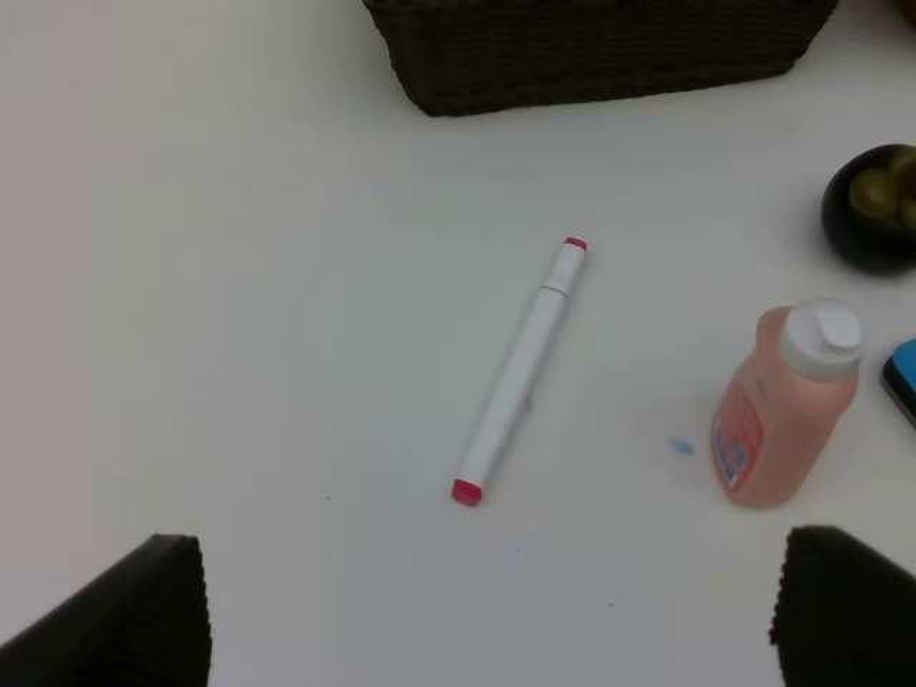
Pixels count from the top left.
In the real scene, the dark brown basket seen at (465, 56) and the bottle seen at (790, 392) are separated by 10 inches, point to point.
In camera coordinates, the dark brown basket seen at (465, 56) has a depth of 18 inches.
The bottle and the marker differ in depth, and the closer of them is the bottle.
